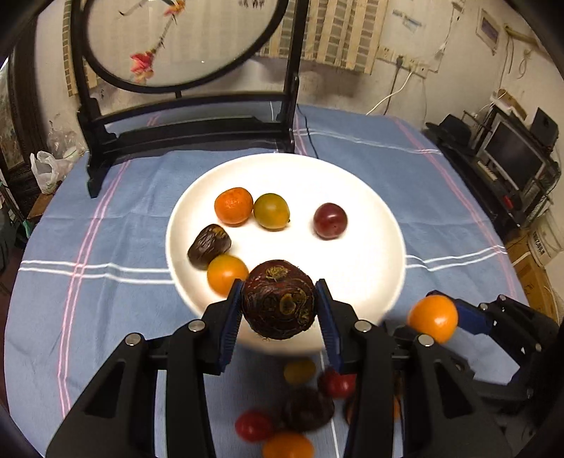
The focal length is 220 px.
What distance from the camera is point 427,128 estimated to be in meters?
0.994

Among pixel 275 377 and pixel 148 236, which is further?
pixel 148 236

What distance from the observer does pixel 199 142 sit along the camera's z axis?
0.318 meters

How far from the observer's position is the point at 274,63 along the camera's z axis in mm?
742

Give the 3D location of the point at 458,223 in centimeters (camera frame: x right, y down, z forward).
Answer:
(33.0, -1.5, 29.7)

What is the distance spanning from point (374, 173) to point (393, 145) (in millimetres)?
170

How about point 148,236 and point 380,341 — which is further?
point 148,236

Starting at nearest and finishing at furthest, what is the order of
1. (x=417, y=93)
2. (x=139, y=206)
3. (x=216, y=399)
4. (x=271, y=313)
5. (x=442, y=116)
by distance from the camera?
(x=271, y=313) < (x=216, y=399) < (x=139, y=206) < (x=417, y=93) < (x=442, y=116)

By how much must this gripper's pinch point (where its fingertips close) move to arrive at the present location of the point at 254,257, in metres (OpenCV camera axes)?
(-0.025, -0.008, 0.092)

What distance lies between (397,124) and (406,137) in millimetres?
85

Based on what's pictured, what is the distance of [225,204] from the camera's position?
0.222 meters

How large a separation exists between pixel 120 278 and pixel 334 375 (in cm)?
23.4

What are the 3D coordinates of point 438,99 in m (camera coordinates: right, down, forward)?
(0.942, -0.781, 0.837)

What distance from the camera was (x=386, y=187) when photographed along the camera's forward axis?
333 mm

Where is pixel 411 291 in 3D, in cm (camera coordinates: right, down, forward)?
(15.6, 7.0, 21.3)

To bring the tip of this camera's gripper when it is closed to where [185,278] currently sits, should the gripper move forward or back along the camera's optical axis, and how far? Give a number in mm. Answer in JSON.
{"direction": "forward", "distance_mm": 46}

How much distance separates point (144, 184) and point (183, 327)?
11.15 inches

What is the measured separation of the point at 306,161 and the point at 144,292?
26.3 centimetres

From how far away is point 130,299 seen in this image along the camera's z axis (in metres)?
0.177

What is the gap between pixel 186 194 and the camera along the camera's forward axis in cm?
22.9

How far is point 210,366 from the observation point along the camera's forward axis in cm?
6.3

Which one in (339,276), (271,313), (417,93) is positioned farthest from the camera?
(417,93)

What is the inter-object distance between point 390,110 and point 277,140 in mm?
972

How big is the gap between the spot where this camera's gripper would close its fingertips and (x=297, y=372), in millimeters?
79

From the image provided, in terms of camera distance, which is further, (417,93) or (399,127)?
(417,93)

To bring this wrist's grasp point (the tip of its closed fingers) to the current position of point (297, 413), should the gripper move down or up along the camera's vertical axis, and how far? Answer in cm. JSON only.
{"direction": "down", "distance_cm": 10.5}

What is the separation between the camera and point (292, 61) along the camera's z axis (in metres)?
0.239
